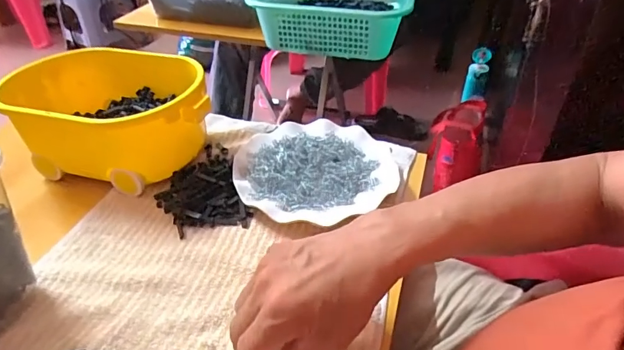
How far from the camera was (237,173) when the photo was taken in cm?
48.9

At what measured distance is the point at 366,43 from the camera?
77.1 cm

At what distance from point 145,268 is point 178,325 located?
0.243 feet

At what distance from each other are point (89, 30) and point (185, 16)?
1.291 m

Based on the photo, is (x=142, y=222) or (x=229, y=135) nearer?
(x=142, y=222)

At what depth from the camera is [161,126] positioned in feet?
1.481

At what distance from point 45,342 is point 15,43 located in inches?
94.01

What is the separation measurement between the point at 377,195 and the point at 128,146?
0.267 meters

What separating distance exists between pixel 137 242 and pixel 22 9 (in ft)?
7.068

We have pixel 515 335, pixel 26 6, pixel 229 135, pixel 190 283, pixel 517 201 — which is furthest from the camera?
pixel 26 6

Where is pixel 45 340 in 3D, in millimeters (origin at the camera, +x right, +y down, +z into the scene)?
(-219, 136, 356)

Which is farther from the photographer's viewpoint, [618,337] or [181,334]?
[181,334]

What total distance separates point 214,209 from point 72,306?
15.4cm

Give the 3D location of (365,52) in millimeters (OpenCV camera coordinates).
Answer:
(97, -225, 787)

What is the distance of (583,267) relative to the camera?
441 mm

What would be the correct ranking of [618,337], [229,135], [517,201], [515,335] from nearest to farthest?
[618,337] < [515,335] < [517,201] < [229,135]

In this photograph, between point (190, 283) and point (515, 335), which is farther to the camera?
point (190, 283)

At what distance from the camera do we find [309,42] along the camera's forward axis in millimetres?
792

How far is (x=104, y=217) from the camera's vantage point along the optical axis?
0.465 metres

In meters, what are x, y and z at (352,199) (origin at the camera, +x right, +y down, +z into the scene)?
(0.044, 0.027, 0.470)

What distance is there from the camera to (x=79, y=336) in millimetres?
357

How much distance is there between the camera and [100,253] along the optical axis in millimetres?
426

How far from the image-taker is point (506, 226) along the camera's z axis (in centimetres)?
35.8
